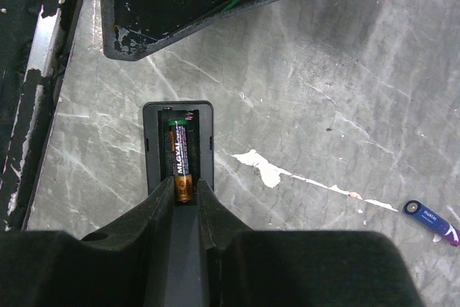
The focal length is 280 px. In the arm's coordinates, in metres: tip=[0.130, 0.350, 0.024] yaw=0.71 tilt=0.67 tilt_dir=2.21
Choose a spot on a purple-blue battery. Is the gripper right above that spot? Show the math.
Purple-blue battery: pixel (414, 209)
Going straight down, the gripper lands at: (184, 186)
Gap right in the image ≈ 0.145 m
Gap up in the image ≈ -0.022 m
Image right, in the arm's axes = (cos(yaw), sin(yaw)) = (cos(0.71), sin(0.71)) = (0.758, 0.652)
Image up, in the arm's axes = (-sin(yaw), cos(yaw)) = (-0.652, 0.758)
Move = gap right × image right + gap up × image up = 0.145 × (0.758, 0.652) + (-0.022) × (-0.652, 0.758) = (0.124, 0.078) m
Goal = tip + move = (0.130, 0.350) + (0.124, 0.078) = (0.254, 0.428) m
Distance to move = √(0.124² + 0.078²) = 0.146 m
Lined up (within 0.02 m)? 0.146 ≥ 0.02, so no
